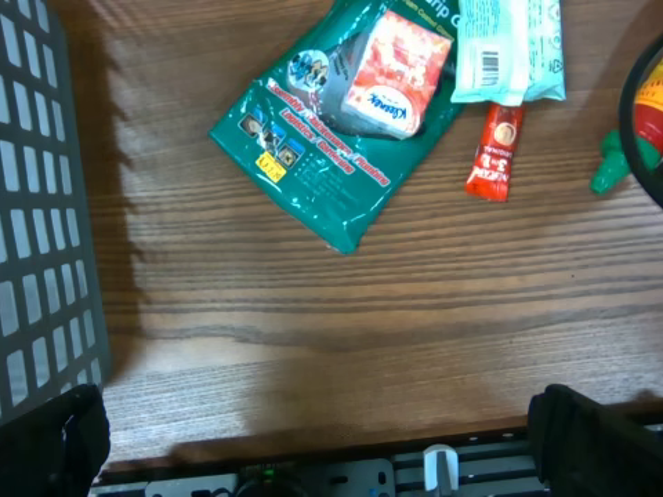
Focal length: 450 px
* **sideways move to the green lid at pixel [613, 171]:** 8 in to the right.
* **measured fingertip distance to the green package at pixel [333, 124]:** 10 in.
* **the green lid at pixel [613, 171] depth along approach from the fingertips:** 10 in.
